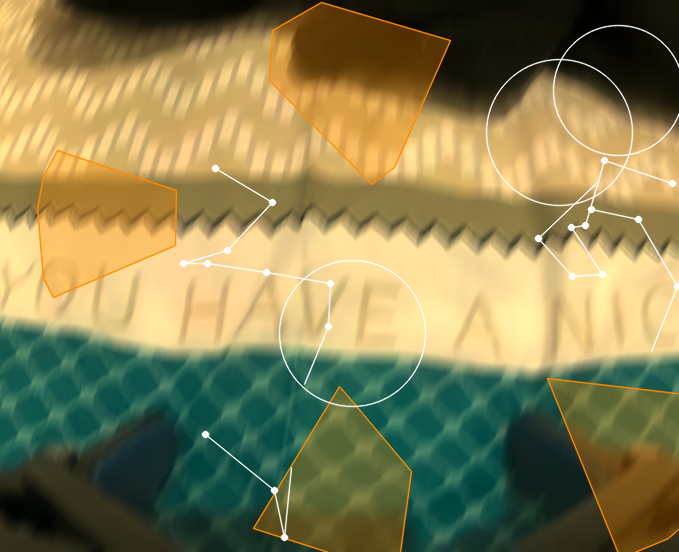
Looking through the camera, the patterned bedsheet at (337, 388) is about 0.14 meters away.
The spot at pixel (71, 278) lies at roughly 0.15 meters from the camera.
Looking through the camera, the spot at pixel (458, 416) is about 0.13 meters away.
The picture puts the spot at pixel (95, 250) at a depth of 0.16 meters.
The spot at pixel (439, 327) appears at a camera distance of 0.15 meters.
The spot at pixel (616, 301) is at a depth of 0.15 meters.
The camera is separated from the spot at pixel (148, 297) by 0.15 meters.
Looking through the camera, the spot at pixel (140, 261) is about 0.16 meters away.
